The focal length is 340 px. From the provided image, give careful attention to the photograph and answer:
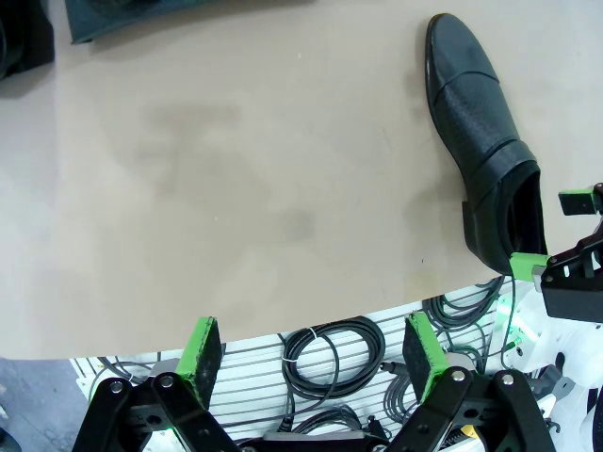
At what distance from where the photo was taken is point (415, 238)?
0.354 meters

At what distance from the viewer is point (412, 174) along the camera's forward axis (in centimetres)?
33.2

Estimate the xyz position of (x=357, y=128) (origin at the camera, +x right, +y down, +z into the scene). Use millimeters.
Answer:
(53, -96, 309)

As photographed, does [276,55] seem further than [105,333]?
No

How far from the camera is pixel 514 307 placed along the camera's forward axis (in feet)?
1.939

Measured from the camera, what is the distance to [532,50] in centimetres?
30.5

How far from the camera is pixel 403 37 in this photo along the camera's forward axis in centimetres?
28.6

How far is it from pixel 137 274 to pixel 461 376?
0.316 meters

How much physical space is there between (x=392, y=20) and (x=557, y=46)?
0.253 m

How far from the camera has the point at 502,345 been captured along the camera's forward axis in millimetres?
611

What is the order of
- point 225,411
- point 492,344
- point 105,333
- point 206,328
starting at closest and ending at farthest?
point 206,328
point 105,333
point 225,411
point 492,344

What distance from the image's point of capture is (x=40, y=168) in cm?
27.0

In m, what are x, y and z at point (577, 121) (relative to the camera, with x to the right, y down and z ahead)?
(0.384, -0.152, 0.343)

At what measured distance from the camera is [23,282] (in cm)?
30.0

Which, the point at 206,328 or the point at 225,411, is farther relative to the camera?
the point at 225,411

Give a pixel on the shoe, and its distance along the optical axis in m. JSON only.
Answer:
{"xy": [481, 142], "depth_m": 0.266}

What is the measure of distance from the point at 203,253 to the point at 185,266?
2.4 cm

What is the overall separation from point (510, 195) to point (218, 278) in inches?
11.39
